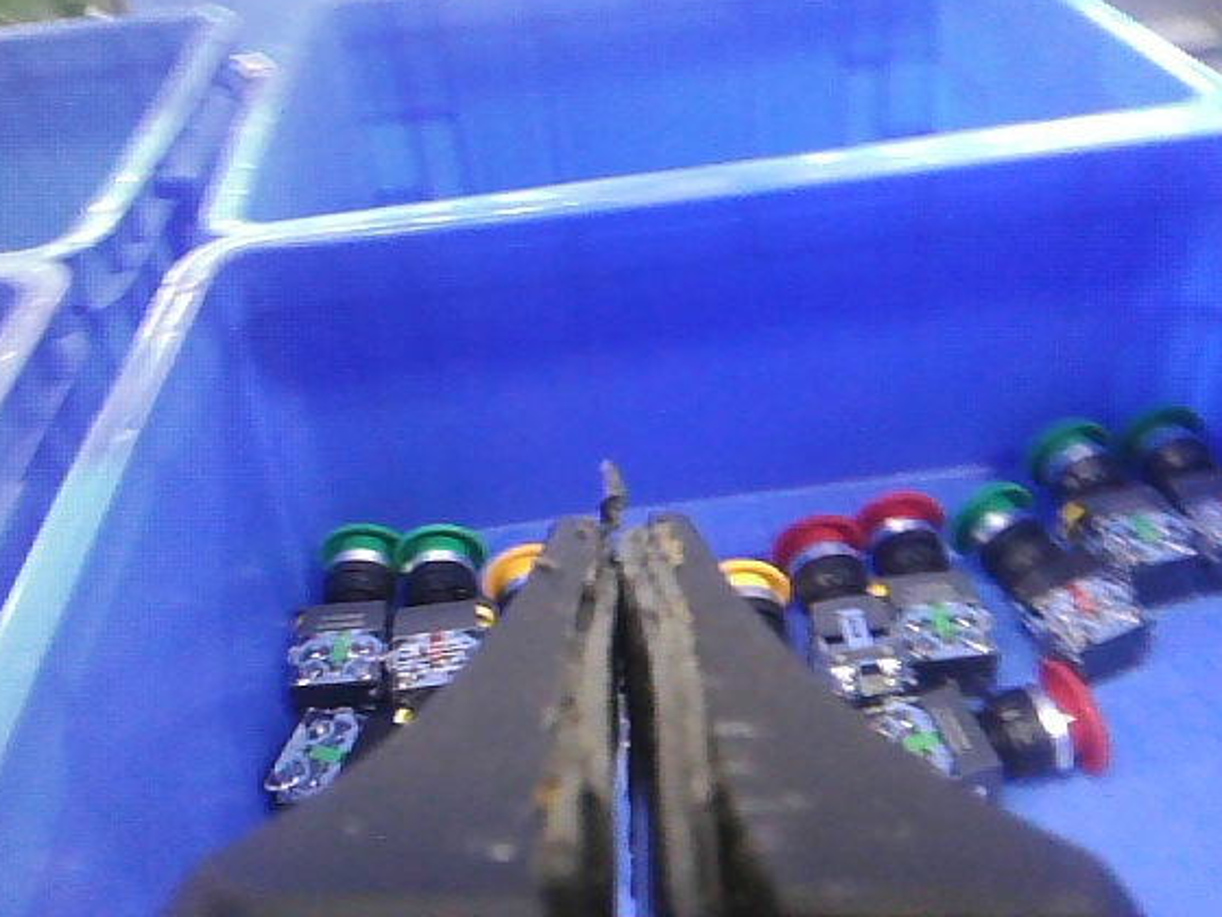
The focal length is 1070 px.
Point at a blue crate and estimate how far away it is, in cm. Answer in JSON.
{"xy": [605, 75], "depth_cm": 71.0}
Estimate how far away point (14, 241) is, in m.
0.710
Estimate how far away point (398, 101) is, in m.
0.706
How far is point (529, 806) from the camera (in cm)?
6.6
